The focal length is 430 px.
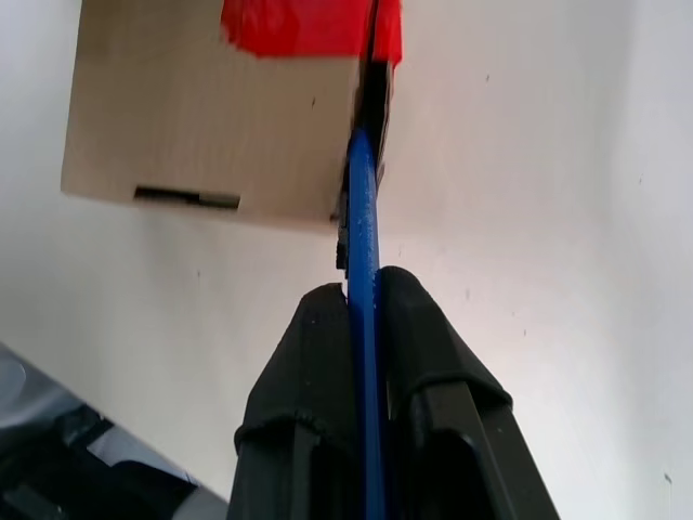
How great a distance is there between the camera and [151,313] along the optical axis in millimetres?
209

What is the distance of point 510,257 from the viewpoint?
17.4 cm

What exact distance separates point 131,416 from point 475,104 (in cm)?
21.9

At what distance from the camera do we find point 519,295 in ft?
0.570

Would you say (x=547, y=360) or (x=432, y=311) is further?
(x=547, y=360)

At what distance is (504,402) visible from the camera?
0.062 m

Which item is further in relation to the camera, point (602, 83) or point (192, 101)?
point (602, 83)

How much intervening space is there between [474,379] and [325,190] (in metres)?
0.062

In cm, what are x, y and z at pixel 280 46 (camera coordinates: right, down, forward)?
(-1.5, -5.5, 11.1)

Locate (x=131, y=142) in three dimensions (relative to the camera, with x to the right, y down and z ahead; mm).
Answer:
(-59, -33, 121)

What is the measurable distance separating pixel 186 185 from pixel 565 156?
5.64 inches

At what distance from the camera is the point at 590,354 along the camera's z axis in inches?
6.61

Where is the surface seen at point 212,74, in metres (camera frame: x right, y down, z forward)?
(-0.034, -0.050, 0.116)

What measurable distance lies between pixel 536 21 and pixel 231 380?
204mm

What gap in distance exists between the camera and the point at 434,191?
0.179 m

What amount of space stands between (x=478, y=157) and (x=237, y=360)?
0.140m

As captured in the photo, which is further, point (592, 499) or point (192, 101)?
point (592, 499)

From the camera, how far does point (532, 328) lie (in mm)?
173

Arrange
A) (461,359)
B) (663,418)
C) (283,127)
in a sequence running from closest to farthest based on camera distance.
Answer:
(461,359)
(283,127)
(663,418)

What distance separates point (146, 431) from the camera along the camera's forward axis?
213 millimetres

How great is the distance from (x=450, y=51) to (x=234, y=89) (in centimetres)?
10.6

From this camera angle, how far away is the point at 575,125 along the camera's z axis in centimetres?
16.7

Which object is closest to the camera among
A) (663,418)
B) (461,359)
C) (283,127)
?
(461,359)
